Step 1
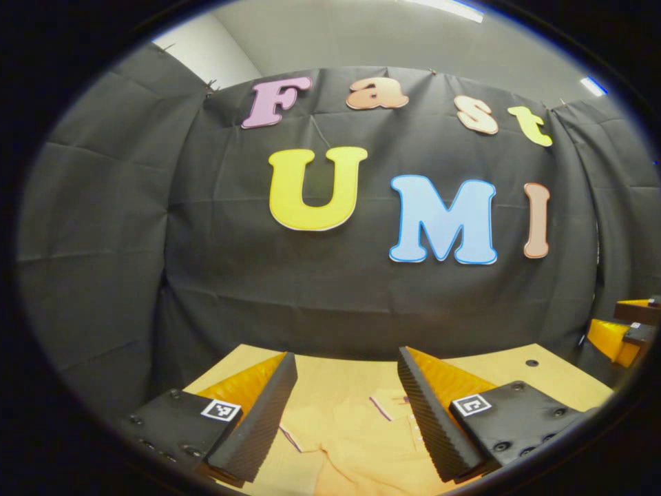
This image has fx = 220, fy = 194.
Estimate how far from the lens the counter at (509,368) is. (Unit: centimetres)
43.1
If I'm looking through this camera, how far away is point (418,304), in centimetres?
66.5
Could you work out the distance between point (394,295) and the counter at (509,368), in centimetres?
52.7
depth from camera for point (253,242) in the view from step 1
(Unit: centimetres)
76.3
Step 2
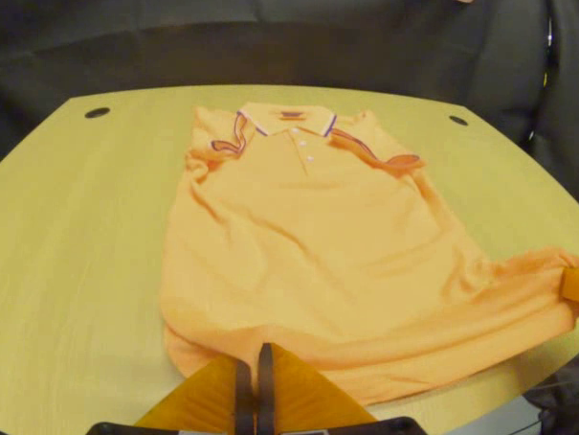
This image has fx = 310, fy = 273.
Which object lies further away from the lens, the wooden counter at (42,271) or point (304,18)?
point (304,18)
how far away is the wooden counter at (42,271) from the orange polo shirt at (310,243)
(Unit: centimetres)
28.7
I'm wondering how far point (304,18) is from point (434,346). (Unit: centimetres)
79.3
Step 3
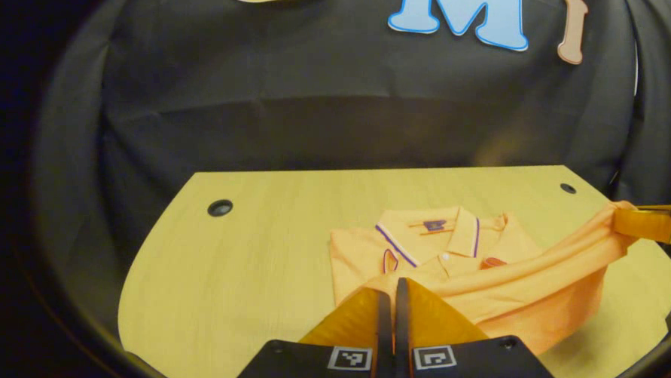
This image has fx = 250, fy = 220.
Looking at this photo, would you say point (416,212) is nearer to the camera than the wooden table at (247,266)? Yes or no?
no
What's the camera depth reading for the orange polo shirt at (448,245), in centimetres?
34.5
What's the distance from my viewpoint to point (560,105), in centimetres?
43.1
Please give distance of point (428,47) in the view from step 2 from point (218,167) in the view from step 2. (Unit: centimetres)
70.6
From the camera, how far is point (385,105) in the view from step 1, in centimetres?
73.5
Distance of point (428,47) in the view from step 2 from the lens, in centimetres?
65.3
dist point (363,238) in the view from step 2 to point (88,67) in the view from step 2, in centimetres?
84.4
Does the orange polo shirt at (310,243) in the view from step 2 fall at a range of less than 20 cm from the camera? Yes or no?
no
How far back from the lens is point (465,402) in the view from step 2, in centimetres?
17.4
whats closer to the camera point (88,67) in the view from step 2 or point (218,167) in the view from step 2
point (218,167) in the view from step 2
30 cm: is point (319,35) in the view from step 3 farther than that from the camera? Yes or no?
yes
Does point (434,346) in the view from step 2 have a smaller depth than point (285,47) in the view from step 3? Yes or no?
yes
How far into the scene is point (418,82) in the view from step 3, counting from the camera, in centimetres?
48.3
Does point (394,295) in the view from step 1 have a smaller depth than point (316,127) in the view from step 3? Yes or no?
no
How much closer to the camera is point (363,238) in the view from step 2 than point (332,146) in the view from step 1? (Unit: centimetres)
43.1
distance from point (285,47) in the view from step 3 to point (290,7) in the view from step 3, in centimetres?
11.6
